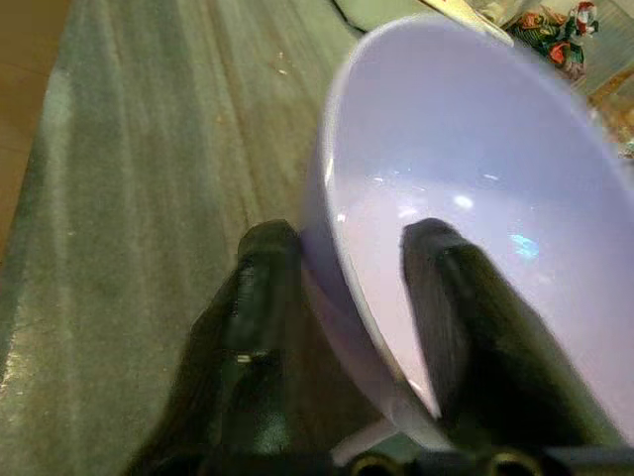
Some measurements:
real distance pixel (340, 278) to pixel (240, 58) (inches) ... 8
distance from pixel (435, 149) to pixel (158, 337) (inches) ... 5
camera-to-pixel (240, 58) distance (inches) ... 9
